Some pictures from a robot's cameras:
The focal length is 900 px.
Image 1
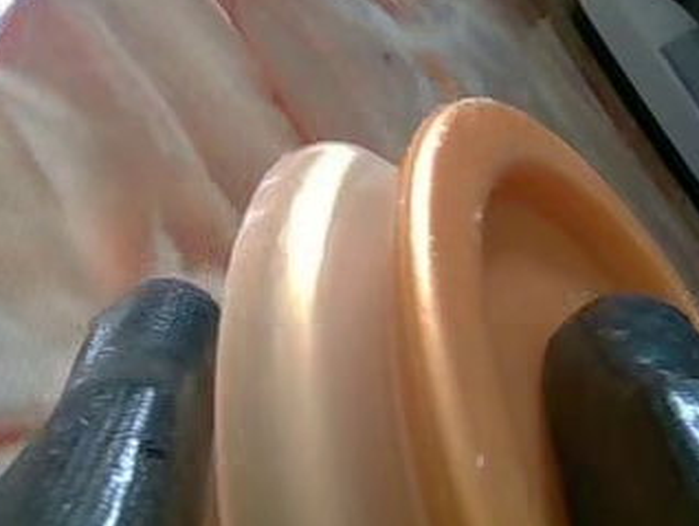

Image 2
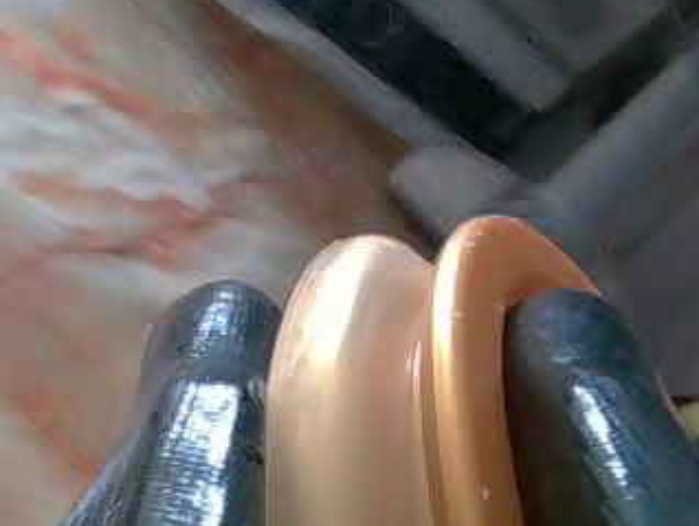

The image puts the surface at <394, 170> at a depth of 63.2 centimeters.
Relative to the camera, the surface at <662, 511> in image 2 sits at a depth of 6.2 centimeters.
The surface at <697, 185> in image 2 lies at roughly 81.6 centimeters from the camera.
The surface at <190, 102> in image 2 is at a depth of 48.4 centimeters.
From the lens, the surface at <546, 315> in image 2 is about 8.5 centimeters away.
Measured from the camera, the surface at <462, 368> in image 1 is 8.1 centimeters away.
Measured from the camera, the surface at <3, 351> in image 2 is 23.7 centimeters away.
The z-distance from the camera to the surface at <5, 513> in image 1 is 6.7 centimeters.
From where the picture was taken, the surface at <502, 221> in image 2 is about 10.4 centimeters away.
